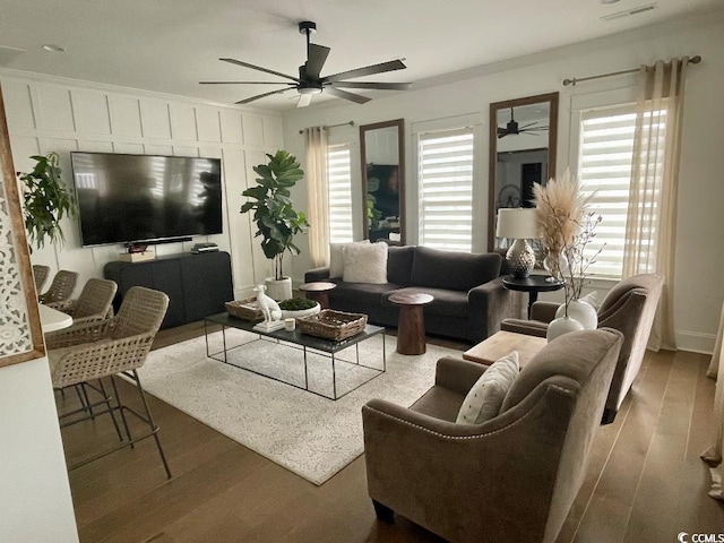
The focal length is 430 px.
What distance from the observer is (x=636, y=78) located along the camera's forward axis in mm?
3758

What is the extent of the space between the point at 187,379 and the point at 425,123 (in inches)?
149

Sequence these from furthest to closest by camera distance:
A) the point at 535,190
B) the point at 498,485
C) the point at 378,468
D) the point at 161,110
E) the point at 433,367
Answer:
the point at 161,110 → the point at 433,367 → the point at 535,190 → the point at 378,468 → the point at 498,485

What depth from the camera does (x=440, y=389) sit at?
2268 millimetres

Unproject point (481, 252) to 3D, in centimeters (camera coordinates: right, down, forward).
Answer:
(136, -21, 489)

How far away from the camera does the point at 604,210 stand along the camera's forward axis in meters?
4.03

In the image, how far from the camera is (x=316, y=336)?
3.24 meters

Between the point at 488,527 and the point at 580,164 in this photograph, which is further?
the point at 580,164

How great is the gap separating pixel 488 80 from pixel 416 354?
3010 millimetres

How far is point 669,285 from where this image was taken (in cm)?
374

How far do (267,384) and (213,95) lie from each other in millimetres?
3815

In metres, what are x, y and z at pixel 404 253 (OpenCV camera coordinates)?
(0.51, -0.21, 5.16)

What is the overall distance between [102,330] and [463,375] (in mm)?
2101

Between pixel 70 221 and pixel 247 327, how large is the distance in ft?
8.64

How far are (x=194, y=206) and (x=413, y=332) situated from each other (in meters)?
3.44

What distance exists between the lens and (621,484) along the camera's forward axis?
2107mm

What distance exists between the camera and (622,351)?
2.42 metres

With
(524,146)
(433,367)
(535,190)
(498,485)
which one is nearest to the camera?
(498,485)

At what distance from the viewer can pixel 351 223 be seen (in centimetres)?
612

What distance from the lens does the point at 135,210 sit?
502 cm

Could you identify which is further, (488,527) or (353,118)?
(353,118)

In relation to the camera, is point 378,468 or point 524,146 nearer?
point 378,468

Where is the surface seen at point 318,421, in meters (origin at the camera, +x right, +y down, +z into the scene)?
(-0.28, 0.98, 2.80)
